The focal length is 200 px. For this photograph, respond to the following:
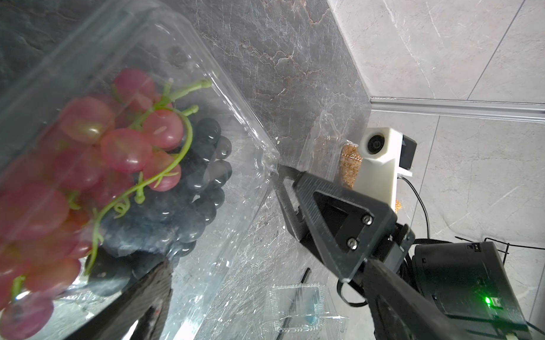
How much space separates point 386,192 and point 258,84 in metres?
0.16

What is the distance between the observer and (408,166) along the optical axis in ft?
0.61

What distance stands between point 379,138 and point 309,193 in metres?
0.08

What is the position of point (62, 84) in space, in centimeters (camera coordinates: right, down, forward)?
(-11.3, -4.3, 10.3)

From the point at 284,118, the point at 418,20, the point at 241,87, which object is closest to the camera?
the point at 241,87

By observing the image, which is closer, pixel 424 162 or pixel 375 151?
pixel 375 151

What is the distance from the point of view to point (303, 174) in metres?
0.15

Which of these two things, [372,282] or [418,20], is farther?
[418,20]

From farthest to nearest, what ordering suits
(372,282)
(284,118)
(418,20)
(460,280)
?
(418,20), (284,118), (460,280), (372,282)

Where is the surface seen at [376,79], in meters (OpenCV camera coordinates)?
(0.283, -0.233, 0.540)

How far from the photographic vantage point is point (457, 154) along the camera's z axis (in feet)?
1.84

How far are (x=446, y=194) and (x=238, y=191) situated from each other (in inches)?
24.65

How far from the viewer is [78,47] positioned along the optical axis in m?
0.10

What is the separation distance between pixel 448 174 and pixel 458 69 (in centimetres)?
28.0

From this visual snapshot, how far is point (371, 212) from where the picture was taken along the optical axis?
0.15 m

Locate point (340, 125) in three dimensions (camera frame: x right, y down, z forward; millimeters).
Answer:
(152, -94, 444)

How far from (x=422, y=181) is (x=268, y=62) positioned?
1.989 feet

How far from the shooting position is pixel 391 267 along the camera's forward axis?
0.15 meters

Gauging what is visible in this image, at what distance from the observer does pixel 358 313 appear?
0.68m

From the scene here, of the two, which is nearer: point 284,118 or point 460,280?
point 460,280

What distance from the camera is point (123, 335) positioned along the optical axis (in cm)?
6.6

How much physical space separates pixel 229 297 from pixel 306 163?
0.733ft

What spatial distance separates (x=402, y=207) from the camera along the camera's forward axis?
62.4 cm
